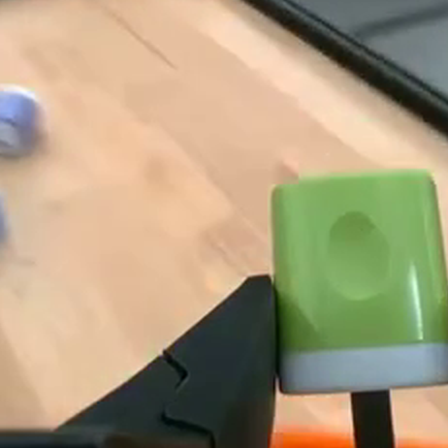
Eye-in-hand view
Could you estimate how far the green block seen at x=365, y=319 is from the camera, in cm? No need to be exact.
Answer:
Roughly 10 centimeters
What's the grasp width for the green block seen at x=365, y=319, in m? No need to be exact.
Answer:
Roughly 0.03 meters
